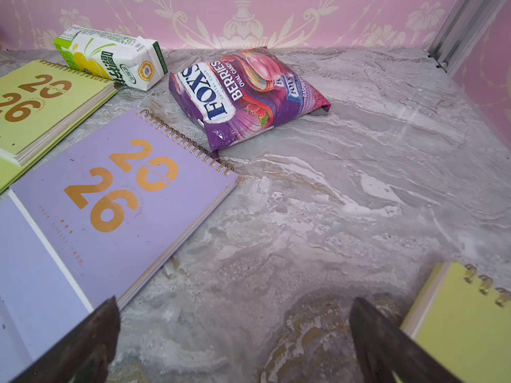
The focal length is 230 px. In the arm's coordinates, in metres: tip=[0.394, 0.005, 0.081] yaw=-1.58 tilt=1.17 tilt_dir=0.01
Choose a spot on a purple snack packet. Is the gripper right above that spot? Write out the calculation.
Purple snack packet: pixel (239, 94)
Where the gripper would land: (235, 340)
Gap right in the picture ≈ 0.004 m
Gap up in the picture ≈ 0.195 m
Picture right, in the arm's axes = (cos(yaw), sin(yaw)) = (cos(-1.58), sin(-1.58)) = (-0.009, -1.000)
Picture up, in the arm's axes = (-sin(yaw), cos(yaw)) = (1.000, -0.009)
Move = gap right * picture right + gap up * picture up = 0.004 * (-0.009, -1.000) + 0.195 * (1.000, -0.009) = (0.195, -0.006) m
Target = tip + move = (0.394, 0.005) + (0.195, -0.006) = (0.589, -0.001) m
Distance to move = sqrt(0.195^2 + (-0.006)^2) = 0.195 m
Lined up (within 0.02 m)? 0.195 >= 0.02, so no
